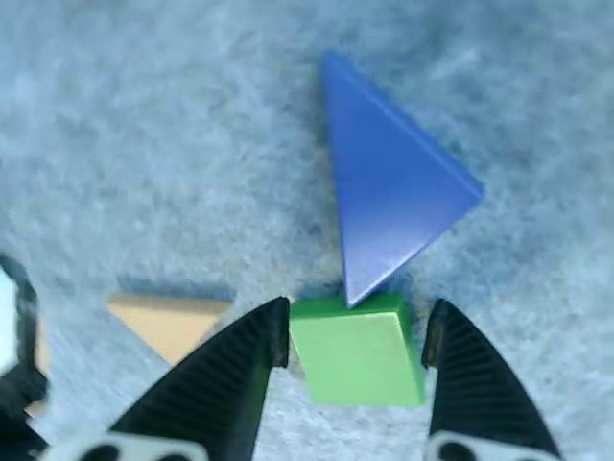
**Question:** Ignore everything else; how wide is the green square at x=357, y=353? A rough figure will do. Tell me briefly.
**Answer:** The green square at x=357, y=353 is approximately 3 centimeters in width.

**Question:** What's the length of the vector from the dark blue triangle at x=389, y=185 to the tan triangle at x=169, y=324? A rough figure will do. Answer in a sentence.
**Answer:** The actual distance between the dark blue triangle at x=389, y=185 and the tan triangle at x=169, y=324 is close to 9 centimeters.

